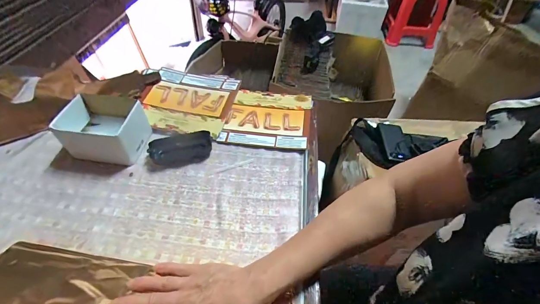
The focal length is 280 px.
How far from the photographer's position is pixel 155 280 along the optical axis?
14.28 inches

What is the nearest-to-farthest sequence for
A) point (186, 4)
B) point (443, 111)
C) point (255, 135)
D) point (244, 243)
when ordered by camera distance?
point (244, 243), point (255, 135), point (443, 111), point (186, 4)

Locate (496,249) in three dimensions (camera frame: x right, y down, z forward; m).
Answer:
(0.164, 0.071, 0.201)

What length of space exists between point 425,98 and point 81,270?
1540 mm

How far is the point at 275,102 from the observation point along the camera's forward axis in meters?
0.60

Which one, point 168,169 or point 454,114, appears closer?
point 168,169

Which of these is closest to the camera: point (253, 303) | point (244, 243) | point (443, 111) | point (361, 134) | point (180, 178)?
point (253, 303)

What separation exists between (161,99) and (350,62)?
1057 mm

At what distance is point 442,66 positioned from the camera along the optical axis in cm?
132.2

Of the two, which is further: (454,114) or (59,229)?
(454,114)

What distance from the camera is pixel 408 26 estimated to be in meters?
2.37

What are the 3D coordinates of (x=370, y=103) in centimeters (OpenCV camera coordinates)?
(33.7, -16.1, 92.5)

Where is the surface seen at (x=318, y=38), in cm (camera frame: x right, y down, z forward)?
(21.3, -50.4, 122.6)

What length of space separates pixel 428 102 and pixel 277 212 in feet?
4.31

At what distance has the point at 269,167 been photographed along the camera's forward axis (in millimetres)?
497

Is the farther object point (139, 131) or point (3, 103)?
point (3, 103)

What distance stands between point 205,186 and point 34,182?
0.29 metres

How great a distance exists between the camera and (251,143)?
20.75 inches

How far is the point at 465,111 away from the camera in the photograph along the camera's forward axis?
55.85 inches

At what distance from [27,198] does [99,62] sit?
1.61 m

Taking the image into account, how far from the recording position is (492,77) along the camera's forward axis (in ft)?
4.34

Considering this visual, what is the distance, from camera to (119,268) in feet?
1.24

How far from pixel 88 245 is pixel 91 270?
0.133 ft
